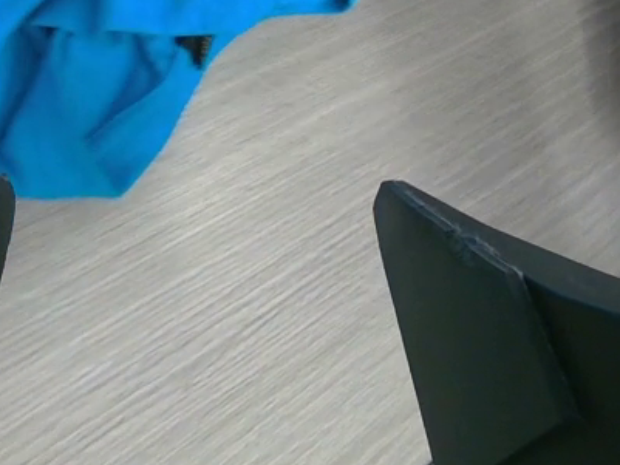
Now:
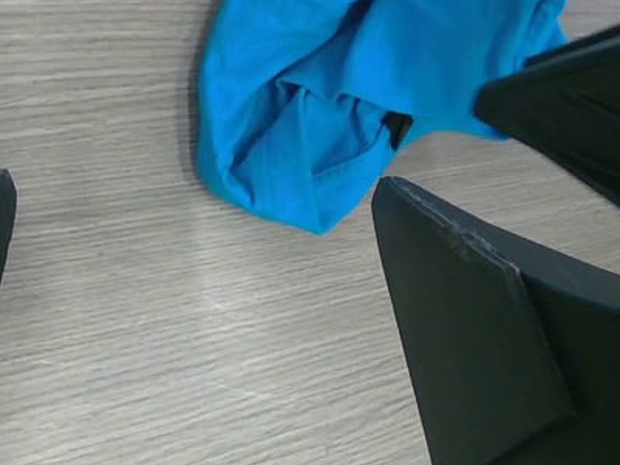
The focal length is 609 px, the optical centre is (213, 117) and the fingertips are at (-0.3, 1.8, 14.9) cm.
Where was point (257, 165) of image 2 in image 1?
[21, 141]
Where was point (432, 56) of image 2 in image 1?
out of view
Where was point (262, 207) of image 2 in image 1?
[37, 189]
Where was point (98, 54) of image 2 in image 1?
out of view
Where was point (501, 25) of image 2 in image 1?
out of view
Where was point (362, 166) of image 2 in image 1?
[160, 99]
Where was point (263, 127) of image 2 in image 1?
[25, 86]
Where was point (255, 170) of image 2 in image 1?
[21, 147]
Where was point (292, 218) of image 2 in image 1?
[77, 191]
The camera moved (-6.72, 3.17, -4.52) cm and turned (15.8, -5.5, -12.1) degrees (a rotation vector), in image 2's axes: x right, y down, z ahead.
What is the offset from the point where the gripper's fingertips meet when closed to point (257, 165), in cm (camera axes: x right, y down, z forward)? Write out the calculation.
Same point in image 1: (21, 141)
Lens distortion: small
With the camera's turn undone = (21, 141) rotated by (-15.8, 5.5, 12.1) degrees = (58, 275)
Shift in x = 58 - 257 = -199 px
Pixels from centre = 58 - 213 = -155 px
Depth = (focal length * move right - pixels from centre * move ahead) / shift = (609 * (-6.72) - (-155) * (-4.52)) / (-199) = (-4092.48 - 700.6) / (-199) = -4793.08 / (-199) = 24.1 cm
Right of the camera = (x - centre x) * depth / focal length = (257 - 213) * 24.1 / 609 = 1.7 cm
Down from the camera = (y - centre y) * depth / focal length = (165 - 117) * 24.1 / 609 = 1.9 cm
Offset = (right, down, depth) - fingertips = (1.7, 1.9, 24.1) - (-0.3, 1.8, 14.9) = (2.0, 0.1, 9.2) cm
Between the fingers? no
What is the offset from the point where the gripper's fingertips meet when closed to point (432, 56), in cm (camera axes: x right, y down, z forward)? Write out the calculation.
Same point in image 1: out of view, so can't triangulate
Depth: about 25.1 cm
Right of the camera = (x - centre x) * depth / focal length = (432 - 213) * 25.1 / 609 = 9.0 cm
Down from the camera = (y - centre y) * depth / focal length = (56 - 117) * 25.1 / 609 = -2.5 cm
Offset = (right, down, depth) - fingertips = (9.0, -2.5, 25.1) - (-0.3, 1.8, 14.9) = (9.3, -4.3, 10.2) cm
Between the fingers? no
